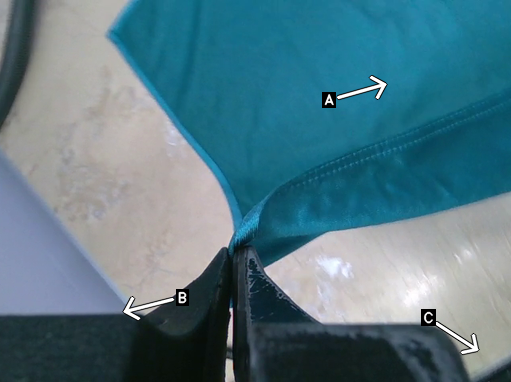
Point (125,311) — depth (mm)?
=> 435 millimeters
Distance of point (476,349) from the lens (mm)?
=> 290 millimeters
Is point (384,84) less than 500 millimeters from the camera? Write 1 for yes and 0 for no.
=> 1
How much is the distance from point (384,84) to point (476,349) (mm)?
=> 239 millimeters
